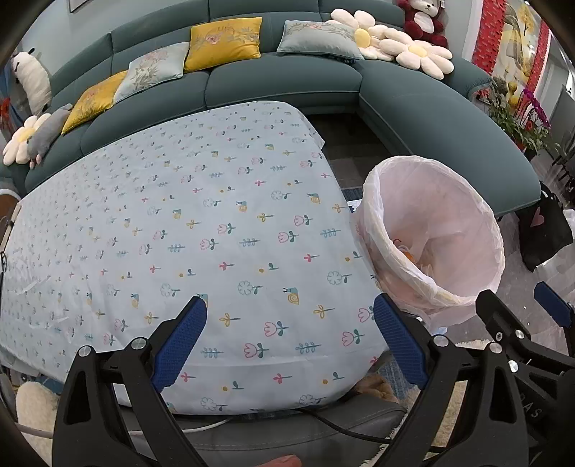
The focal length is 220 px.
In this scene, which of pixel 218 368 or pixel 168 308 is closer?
pixel 218 368

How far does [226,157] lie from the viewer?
349 millimetres

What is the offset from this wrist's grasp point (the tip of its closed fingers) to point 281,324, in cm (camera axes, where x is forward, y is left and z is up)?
(7.9, 0.6, -5.6)

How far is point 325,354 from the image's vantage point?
0.628ft

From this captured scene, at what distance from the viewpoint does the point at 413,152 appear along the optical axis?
0.58 m

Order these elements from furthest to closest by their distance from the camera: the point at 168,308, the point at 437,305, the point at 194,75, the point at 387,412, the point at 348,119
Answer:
the point at 348,119, the point at 194,75, the point at 168,308, the point at 437,305, the point at 387,412

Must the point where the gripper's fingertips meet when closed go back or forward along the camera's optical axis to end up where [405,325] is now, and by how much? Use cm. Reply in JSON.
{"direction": "back", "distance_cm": 5.2}

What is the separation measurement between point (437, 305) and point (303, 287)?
15.3cm

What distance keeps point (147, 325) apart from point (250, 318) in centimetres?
12.5

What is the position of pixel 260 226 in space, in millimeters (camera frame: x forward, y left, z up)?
(273, 34, 8)

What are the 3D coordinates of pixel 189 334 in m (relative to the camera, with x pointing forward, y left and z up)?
(0.087, 0.045, -0.046)

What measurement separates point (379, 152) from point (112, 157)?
1.14 m

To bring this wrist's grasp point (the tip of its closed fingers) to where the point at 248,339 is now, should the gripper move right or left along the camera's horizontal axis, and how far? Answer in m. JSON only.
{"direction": "left", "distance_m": 0.039}

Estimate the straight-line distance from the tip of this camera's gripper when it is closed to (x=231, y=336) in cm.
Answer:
11.4

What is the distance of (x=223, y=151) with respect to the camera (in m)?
0.36

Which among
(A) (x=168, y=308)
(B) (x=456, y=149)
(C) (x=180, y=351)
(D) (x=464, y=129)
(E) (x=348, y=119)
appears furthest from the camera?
(E) (x=348, y=119)

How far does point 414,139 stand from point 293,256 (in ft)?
1.97

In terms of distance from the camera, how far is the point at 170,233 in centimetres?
26.9

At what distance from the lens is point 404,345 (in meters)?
0.07

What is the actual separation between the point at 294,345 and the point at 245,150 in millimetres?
308

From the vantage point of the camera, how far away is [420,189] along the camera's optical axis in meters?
0.35

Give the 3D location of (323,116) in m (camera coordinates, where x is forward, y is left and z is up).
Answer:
(1.191, -0.209, 0.701)

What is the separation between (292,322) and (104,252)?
0.969 ft

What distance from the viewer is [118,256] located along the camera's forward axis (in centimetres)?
24.9

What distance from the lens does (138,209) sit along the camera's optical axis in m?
0.29

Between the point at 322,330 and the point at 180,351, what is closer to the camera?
the point at 180,351

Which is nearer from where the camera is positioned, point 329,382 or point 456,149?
point 329,382
